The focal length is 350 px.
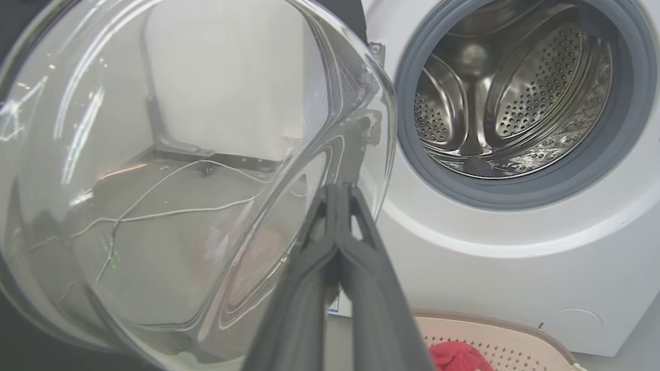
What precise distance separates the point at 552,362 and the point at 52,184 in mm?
639

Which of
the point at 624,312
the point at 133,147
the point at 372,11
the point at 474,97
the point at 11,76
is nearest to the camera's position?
the point at 11,76

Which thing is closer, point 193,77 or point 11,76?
point 11,76

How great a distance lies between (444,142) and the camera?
881 millimetres

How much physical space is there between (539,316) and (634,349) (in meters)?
0.272

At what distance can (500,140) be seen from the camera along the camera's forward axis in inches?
33.90

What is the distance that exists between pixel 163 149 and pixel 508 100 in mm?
798

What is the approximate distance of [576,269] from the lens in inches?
21.11

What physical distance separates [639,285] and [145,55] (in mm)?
725

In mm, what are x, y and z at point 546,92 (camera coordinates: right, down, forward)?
(503, -217, 774)

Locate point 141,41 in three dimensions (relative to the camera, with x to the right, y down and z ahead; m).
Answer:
(-0.112, -0.085, 0.212)

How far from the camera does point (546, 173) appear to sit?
51.9 cm

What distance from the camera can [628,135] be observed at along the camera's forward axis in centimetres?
43.8

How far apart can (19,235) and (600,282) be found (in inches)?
27.84

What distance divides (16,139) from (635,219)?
0.672 meters

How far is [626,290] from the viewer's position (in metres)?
0.537

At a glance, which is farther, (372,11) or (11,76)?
(372,11)

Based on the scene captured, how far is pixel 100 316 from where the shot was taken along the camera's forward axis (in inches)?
9.05

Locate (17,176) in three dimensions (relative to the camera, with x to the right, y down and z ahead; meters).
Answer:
(-0.166, -0.005, 0.193)

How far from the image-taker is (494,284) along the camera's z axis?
585 millimetres

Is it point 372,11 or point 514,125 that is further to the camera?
point 514,125

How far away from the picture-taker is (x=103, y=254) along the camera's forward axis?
0.224m

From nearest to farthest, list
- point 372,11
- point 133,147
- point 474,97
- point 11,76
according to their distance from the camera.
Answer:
point 11,76 → point 133,147 → point 372,11 → point 474,97
